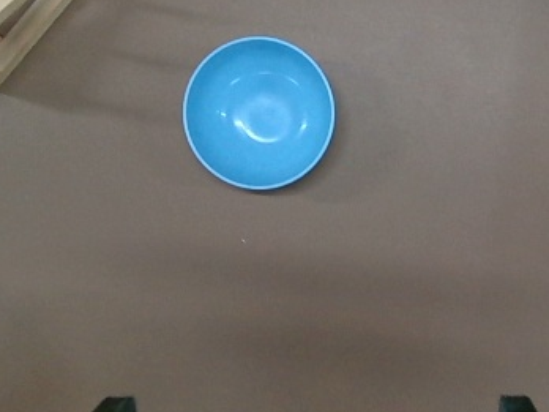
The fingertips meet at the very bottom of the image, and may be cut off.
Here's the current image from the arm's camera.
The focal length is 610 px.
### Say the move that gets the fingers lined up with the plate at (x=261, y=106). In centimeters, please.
8.2 left; 9.3 up

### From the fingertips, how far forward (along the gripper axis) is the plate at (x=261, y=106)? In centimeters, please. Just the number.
42.0

